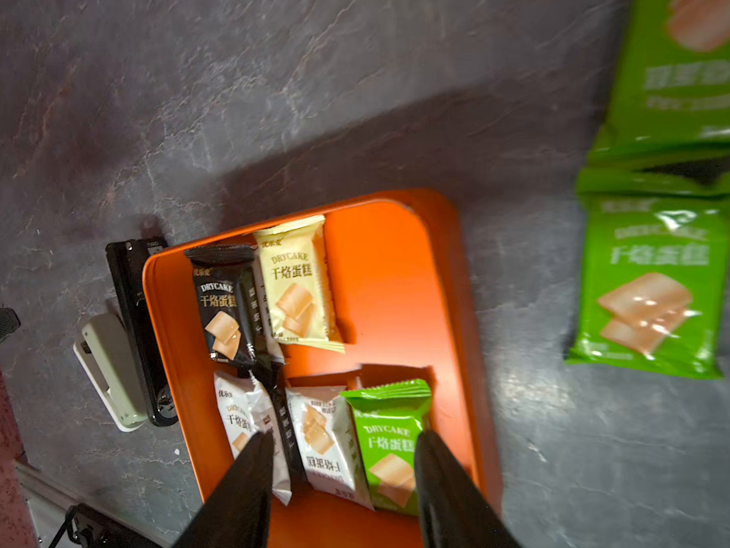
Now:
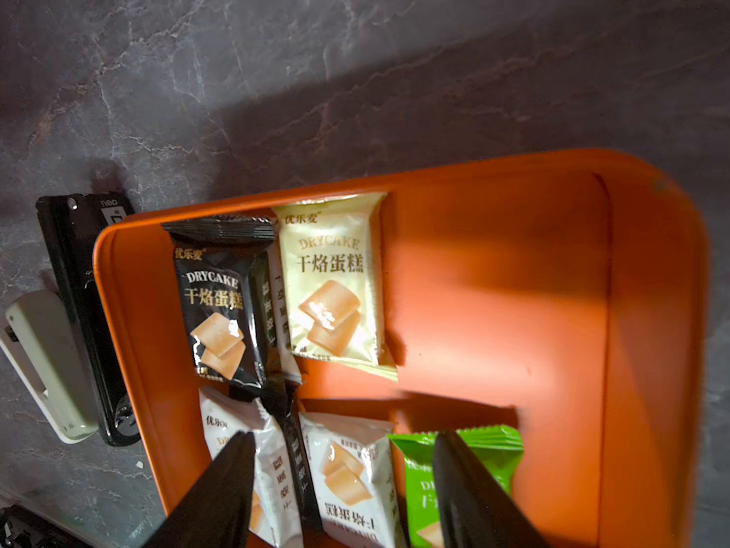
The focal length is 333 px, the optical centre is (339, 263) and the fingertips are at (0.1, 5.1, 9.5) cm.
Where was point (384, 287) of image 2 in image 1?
[329, 285]
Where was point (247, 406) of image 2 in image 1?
[245, 380]
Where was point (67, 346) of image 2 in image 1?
[124, 354]
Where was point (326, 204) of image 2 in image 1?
[287, 232]
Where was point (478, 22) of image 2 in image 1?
[367, 113]
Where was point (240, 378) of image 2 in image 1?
[239, 358]
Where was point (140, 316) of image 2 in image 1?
[173, 320]
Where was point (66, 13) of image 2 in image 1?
[125, 121]
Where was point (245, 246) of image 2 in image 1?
[236, 263]
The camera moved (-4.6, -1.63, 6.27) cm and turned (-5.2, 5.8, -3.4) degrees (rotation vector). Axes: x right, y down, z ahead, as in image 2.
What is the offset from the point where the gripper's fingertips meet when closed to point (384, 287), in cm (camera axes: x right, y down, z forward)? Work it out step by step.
Same point in image 1: (329, 285)
Lens distortion: small
With the camera's turn undone = (329, 285) rotated by (5.2, -5.8, 3.4) degrees = (295, 253)
Disparity in x = 295 - 384 = -89 px
Pixels from centre = 295 - 339 = -44 px
Depth = (focal length * move right - pixels from centre * move ahead) / disparity = (333 * (-4.6) - (-44) * 6.27) / (-89) = (-1531.8 - (-275.88)) / (-89) = -1255.92 / (-89) = 14.1 cm
Right of the camera = (x - centre x) * depth / focal length = (384 - 339) * 14.1 / 333 = 1.9 cm
Down from the camera = (y - centre y) * depth / focal length = (287 - 263) * 14.1 / 333 = 1.0 cm
Offset = (right, down, depth) - fingertips = (1.9, 1.0, 14.1) - (0.1, 5.1, 9.5) = (1.8, -4.1, 4.6) cm
Between the fingers? no
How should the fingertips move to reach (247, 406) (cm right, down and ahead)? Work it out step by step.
Same point in image 1: (245, 380)
Lens distortion: small
With the camera's turn undone = (245, 380) rotated by (5.2, -5.8, 3.4) degrees = (204, 344)
Disparity in y = 344 - 406 = -62 px
Pixels from centre = 344 - 263 = 81 px
Depth = (focal length * move down - pixels from centre * move ahead) / disparity = (333 * (-1.63) - 81 * 6.27) / (-62) = (-542.79 - 507.87) / (-62) = -1050.66 / (-62) = 16.9 cm
Right of the camera ≈ -4.7 cm
Down from the camera ≈ 6.8 cm
Offset = (right, down, depth) - fingertips = (-4.7, 6.8, 16.9) - (0.1, 5.1, 9.5) = (-4.8, 1.7, 7.4) cm
Between the fingers? no
